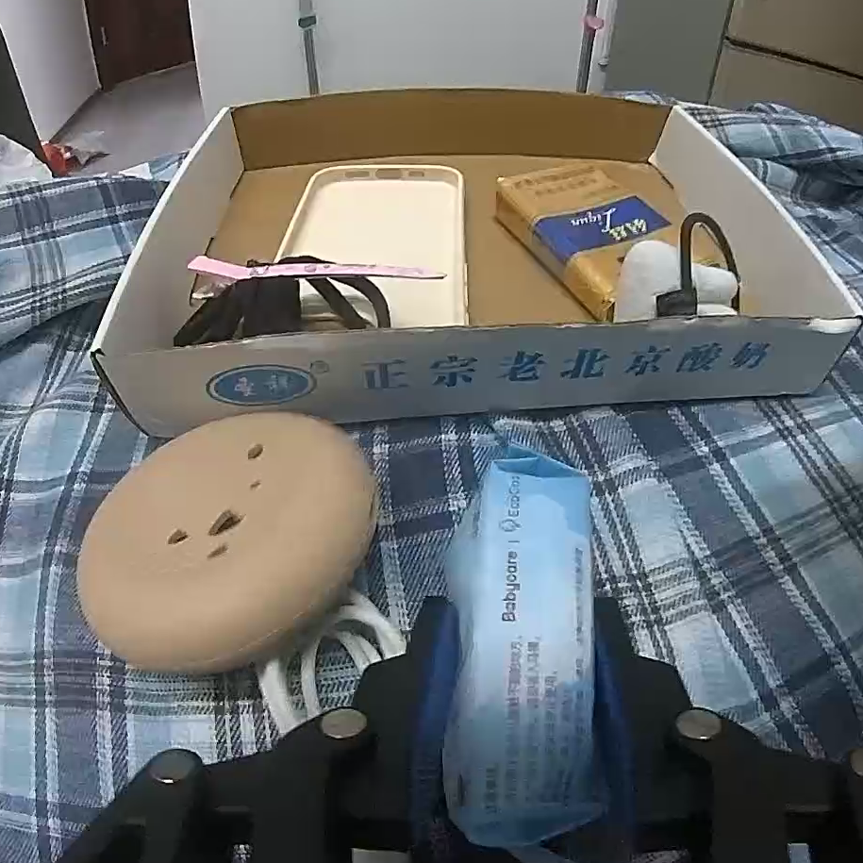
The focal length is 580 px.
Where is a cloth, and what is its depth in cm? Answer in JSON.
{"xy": [841, 570], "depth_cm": 15.5}
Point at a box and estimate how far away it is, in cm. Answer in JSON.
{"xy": [527, 348], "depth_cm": 15.0}
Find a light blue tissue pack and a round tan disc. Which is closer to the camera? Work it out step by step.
Light blue tissue pack: at (517, 749), depth ~ 8.5 cm
Round tan disc: at (234, 536), depth ~ 11.5 cm
Compare the depths: 8.5 < 11.5
Closer: light blue tissue pack
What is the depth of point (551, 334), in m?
0.15
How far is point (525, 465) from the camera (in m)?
0.11
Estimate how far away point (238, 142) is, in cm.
23.5
